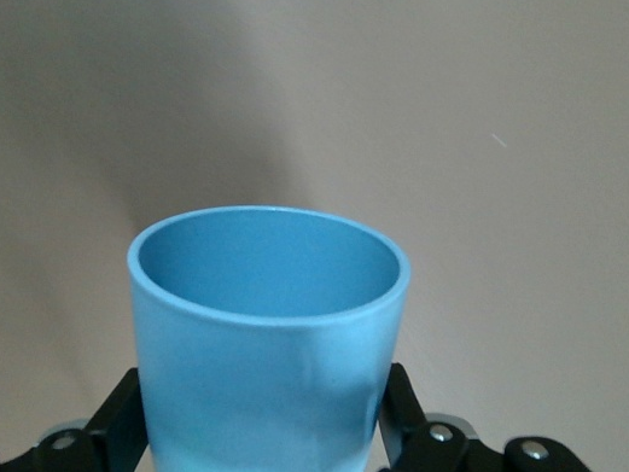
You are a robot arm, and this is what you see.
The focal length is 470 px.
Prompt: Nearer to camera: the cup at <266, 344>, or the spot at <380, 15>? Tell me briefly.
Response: The cup at <266, 344> is in front.

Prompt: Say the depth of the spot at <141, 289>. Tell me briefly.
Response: 0.11 m from the camera.

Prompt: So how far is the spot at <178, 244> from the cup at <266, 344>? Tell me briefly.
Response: Roughly 0.06 m.

